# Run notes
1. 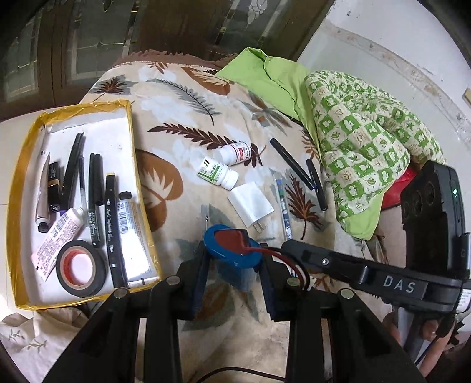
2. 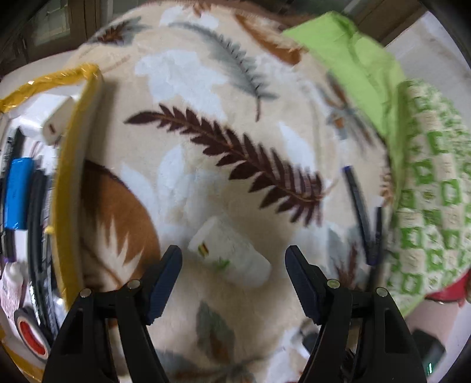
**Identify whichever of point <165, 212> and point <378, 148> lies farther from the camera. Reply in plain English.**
From the camera's viewpoint, the farther of point <165, 212> and point <378, 148> is point <378, 148>.

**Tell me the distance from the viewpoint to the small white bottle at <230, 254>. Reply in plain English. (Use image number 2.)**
The picture puts the small white bottle at <230, 254> at a depth of 14.2 centimeters.

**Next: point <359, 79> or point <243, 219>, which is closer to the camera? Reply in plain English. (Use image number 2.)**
For point <359, 79> versus point <243, 219>, closer to the camera is point <243, 219>.

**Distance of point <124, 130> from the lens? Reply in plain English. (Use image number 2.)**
The estimated depth of point <124, 130> from the camera is 13.0 centimeters.

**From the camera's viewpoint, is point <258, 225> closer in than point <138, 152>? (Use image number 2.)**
No

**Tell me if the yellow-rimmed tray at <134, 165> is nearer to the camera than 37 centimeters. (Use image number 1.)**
Yes

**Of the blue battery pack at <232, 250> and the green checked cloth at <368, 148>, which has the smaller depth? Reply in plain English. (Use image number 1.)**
Between the green checked cloth at <368, 148> and the blue battery pack at <232, 250>, the nearer to the camera turns out to be the blue battery pack.

